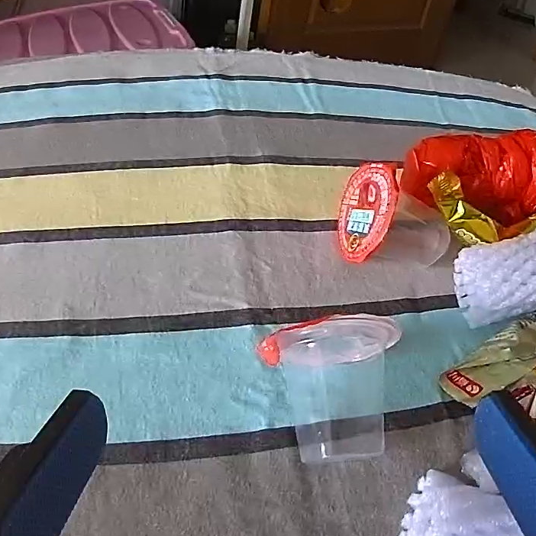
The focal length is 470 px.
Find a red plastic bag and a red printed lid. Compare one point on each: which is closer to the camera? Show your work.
Red plastic bag: at (520, 172), depth ~ 23.2 cm
Red printed lid: at (372, 193), depth ~ 20.2 cm
Comparison: 20.2 < 23.2
Closer to the camera: red printed lid
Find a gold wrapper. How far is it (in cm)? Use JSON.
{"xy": [469, 224], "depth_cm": 20.8}
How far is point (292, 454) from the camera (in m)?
0.150
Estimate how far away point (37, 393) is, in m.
0.146
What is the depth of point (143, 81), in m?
0.301
